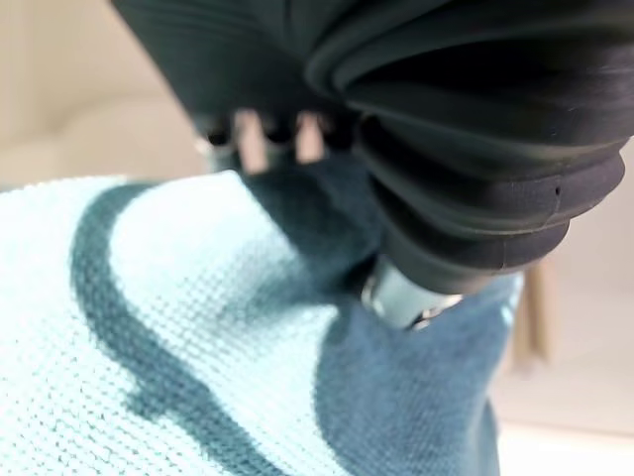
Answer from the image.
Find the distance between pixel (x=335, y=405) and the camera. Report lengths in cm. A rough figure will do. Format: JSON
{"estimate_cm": 8}

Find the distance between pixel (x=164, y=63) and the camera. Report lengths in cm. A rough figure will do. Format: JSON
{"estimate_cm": 8}

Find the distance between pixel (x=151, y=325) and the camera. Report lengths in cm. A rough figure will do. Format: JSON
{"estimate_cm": 8}

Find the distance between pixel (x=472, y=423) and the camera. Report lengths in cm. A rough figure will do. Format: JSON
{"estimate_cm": 10}

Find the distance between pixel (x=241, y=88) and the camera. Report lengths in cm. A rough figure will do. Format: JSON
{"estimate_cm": 9}

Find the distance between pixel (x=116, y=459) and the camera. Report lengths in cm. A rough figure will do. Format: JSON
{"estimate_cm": 6}

